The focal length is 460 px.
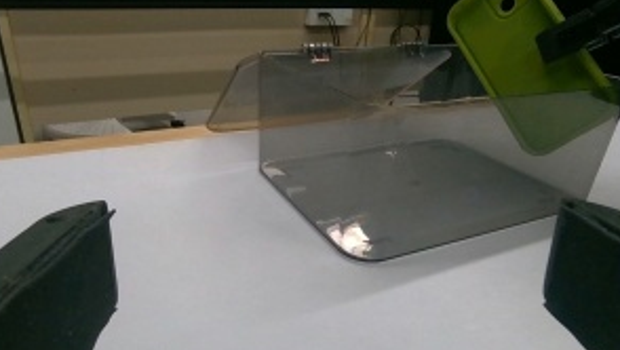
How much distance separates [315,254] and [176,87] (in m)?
1.290

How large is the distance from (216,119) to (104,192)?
0.505ft

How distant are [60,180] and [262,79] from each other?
179 mm

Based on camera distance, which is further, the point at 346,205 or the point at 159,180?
the point at 159,180

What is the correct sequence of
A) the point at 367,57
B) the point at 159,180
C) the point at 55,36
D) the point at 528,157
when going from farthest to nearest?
the point at 55,36 > the point at 367,57 > the point at 159,180 > the point at 528,157

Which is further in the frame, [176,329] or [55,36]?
[55,36]

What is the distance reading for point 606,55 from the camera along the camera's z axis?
3.858ft

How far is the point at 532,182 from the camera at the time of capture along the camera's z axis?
0.321 metres

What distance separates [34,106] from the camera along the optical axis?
1265 mm

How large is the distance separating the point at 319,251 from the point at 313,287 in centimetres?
3.6

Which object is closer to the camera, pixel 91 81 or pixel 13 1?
pixel 13 1

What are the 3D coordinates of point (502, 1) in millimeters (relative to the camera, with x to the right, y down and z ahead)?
(160, -145, 396)

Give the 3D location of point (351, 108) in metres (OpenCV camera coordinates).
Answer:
(0.021, -0.035, 0.246)

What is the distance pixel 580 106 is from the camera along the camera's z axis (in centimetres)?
31.2

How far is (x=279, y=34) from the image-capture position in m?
1.549

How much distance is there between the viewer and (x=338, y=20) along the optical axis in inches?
62.94

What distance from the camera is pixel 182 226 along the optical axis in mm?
302

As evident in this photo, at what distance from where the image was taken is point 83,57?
1.278m

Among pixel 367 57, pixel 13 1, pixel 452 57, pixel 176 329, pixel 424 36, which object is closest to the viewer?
pixel 176 329

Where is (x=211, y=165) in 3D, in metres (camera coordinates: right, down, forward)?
(-0.086, -0.008, 0.397)

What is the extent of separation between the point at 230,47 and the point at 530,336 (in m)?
1.397

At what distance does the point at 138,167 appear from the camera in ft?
1.255

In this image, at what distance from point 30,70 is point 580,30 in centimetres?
132.5
